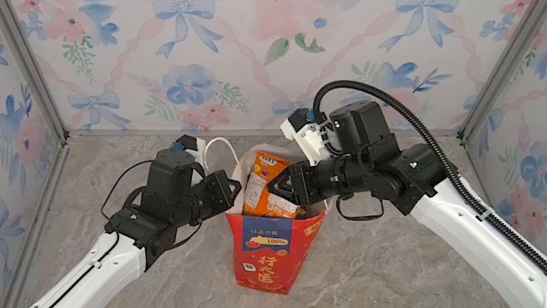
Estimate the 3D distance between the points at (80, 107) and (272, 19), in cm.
59.1
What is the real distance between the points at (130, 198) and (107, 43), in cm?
57.5
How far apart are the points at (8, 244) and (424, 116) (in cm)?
115.8
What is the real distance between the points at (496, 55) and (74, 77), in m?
1.086
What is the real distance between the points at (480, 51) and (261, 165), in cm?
68.7
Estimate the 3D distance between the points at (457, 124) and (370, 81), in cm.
33.1
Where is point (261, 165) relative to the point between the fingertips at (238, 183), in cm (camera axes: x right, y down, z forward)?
4.3, -3.5, -0.7
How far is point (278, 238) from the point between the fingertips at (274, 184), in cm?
9.9
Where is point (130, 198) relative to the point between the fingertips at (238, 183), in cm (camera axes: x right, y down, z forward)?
-16.0, 1.8, -17.4
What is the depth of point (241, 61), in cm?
108.9
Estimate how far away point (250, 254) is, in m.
0.807
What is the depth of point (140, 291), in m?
0.934
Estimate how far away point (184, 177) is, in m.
0.618
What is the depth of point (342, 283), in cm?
94.6
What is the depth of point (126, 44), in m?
1.050
